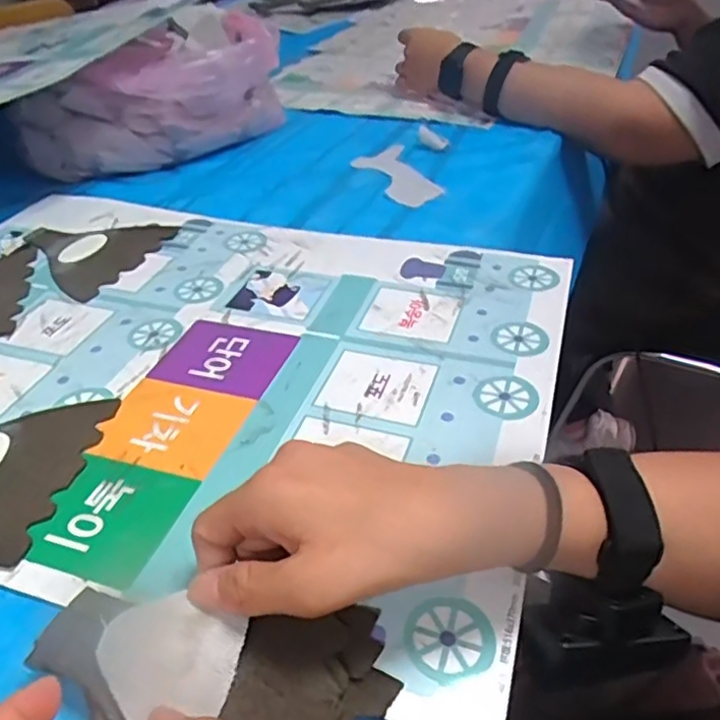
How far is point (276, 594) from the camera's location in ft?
0.800

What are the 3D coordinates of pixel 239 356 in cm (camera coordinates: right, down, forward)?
(-8.6, -0.3, 45.3)

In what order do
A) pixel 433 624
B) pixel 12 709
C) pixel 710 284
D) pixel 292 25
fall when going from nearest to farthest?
pixel 12 709 → pixel 433 624 → pixel 710 284 → pixel 292 25

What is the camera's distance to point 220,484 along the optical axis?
1.163 feet

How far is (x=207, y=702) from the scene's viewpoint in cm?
24.2

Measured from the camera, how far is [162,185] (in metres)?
0.700

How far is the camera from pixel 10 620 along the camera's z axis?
0.974 feet

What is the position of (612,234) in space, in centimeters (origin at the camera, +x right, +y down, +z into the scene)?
(31.4, -15.6, 79.0)

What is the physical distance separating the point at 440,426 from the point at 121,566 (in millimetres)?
193

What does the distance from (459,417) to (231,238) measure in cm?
31.3

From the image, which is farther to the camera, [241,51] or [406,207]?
[241,51]

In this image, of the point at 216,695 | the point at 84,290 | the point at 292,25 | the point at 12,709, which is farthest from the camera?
the point at 292,25

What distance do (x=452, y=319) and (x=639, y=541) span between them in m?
0.242

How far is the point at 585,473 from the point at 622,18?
83.6 cm

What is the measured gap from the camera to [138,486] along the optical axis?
0.359m

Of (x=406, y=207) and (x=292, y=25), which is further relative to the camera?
(x=292, y=25)

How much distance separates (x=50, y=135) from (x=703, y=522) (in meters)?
0.713

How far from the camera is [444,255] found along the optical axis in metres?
0.546

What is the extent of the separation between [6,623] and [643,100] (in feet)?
2.345

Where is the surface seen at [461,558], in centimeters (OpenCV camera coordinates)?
(4.0, 7.8, 25.0)

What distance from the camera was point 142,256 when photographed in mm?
571

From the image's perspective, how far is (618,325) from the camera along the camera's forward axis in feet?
2.859

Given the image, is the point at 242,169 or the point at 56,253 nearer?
the point at 56,253
